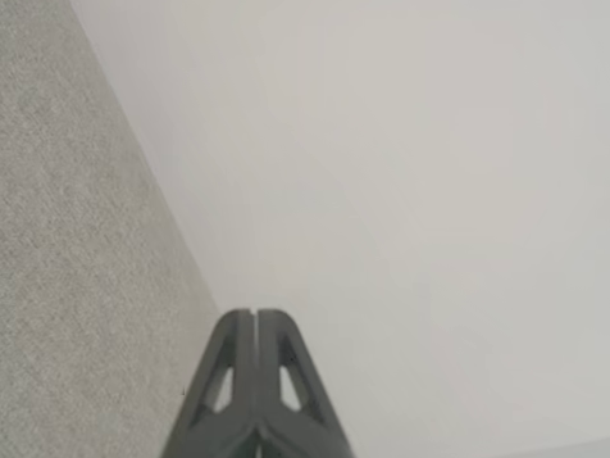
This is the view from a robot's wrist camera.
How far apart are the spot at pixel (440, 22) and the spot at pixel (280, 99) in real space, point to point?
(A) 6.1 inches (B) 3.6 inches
A
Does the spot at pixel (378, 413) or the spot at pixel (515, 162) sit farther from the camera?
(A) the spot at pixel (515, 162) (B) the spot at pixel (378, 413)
B
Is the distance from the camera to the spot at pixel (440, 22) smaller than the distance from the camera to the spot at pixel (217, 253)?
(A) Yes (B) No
A
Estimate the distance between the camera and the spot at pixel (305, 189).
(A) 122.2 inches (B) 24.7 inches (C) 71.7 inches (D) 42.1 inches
B
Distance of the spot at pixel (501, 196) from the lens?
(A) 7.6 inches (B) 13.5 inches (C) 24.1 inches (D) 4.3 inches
C
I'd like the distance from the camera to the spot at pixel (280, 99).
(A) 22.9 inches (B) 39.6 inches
A
